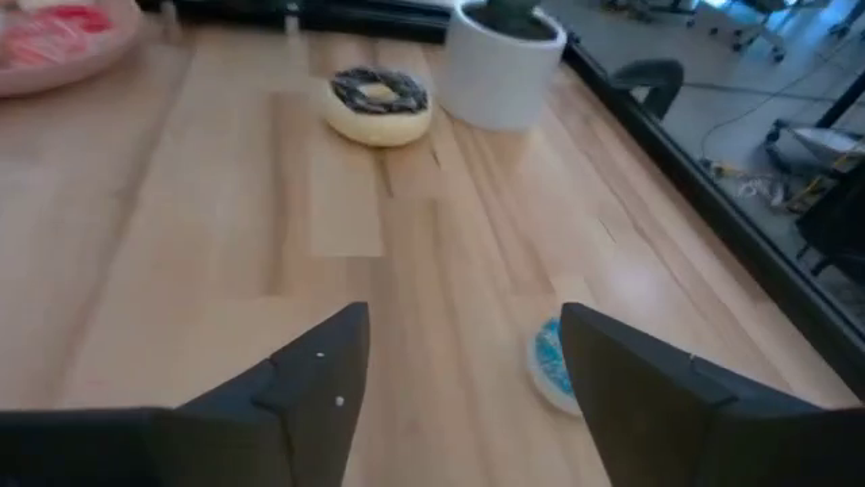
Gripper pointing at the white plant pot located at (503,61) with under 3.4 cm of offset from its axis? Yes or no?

No.

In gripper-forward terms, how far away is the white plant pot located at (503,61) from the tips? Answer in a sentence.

Projected onto the approach axis, the distance from the fingertips to the white plant pot located at (503,61) comes to 26.3 cm.

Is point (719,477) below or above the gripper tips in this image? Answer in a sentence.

Point (719,477) appears below the gripper tips in the image.

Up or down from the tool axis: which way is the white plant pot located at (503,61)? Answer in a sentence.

For pointing at the white plant pot located at (503,61), the required vertical shift in the end effector's frame is up.

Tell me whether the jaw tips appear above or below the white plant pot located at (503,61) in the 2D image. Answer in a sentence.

The jaw tips appear below the white plant pot located at (503,61) in the 2D image.

